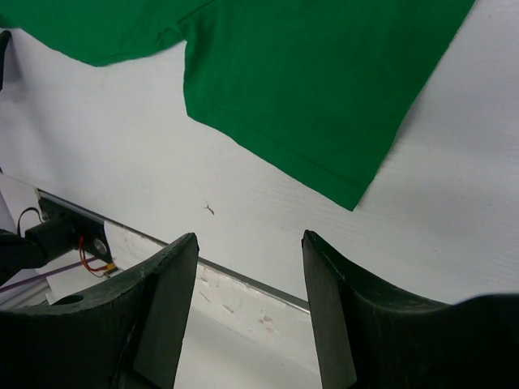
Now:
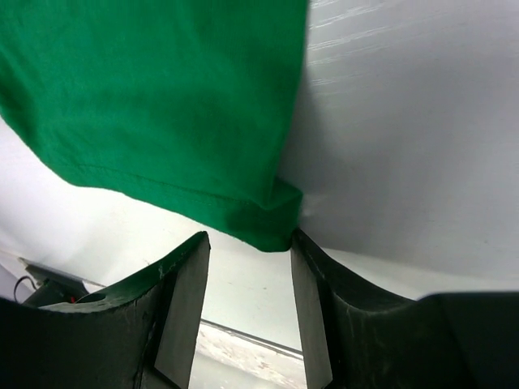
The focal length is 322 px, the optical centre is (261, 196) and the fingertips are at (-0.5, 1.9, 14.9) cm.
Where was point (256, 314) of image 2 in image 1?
[291, 261]
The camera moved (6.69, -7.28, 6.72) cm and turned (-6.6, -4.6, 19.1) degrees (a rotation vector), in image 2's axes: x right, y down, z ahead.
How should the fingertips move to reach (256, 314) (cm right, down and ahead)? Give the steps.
Same point in image 1: (291, 261)
Lens distortion: small
With the camera's turn undone = (291, 261) rotated by (6.6, 4.6, -19.1) degrees = (330, 207)
Disparity in y = 207 - 314 = -107 px
Pixels from centre = 207 - 196 = 11 px
Depth = (focal length * move down - pixels from centre * move ahead) / disparity = (322 * (-7.28) - 11 * 6.72) / (-107) = (-2344.16 - 73.92) / (-107) = -2418.08 / (-107) = 22.6 cm
Right of the camera = (x - centre x) * depth / focal length = (256 - 261) * 22.6 / 322 = -0.4 cm
Down from the camera = (y - centre y) * depth / focal length = (314 - 196) * 22.6 / 322 = 8.3 cm
Offset = (right, down, depth) - fingertips = (-0.4, 8.3, 22.6) - (-0.5, 1.9, 14.9) = (0.1, 6.4, 7.7) cm
Between the fingers? no
